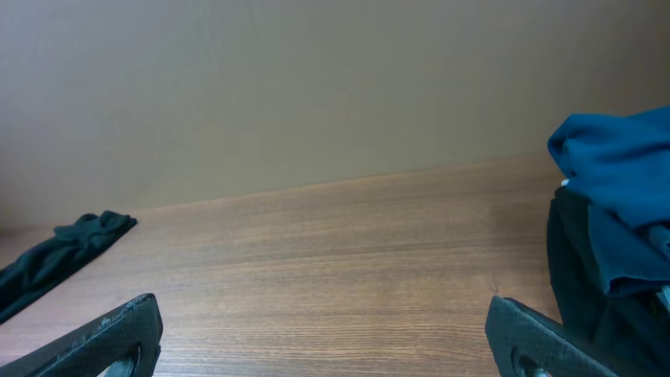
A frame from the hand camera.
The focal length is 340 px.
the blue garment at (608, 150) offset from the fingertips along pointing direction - 203 mm.
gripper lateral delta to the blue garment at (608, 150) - 234 mm right.
